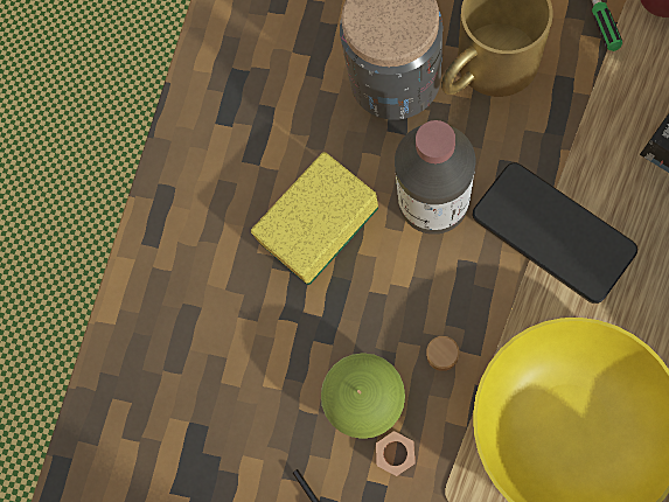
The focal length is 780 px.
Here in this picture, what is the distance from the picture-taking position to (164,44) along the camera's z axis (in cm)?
165.1

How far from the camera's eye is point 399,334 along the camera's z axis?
70.0cm

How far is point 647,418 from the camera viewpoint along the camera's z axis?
638 mm

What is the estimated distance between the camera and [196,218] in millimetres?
750

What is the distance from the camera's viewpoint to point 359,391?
2.024 feet

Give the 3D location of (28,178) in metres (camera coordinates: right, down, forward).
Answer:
(-0.610, -0.146, 1.607)

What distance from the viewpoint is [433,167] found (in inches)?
23.69

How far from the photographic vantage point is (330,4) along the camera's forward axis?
79.3cm

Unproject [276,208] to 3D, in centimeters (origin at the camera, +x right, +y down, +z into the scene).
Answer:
(-5.2, -3.8, 70.1)

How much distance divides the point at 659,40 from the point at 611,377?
332 mm

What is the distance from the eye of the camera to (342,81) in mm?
770

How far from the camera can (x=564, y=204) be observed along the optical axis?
27.63 inches

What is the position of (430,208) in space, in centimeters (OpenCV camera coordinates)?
(7.9, -3.5, 64.5)
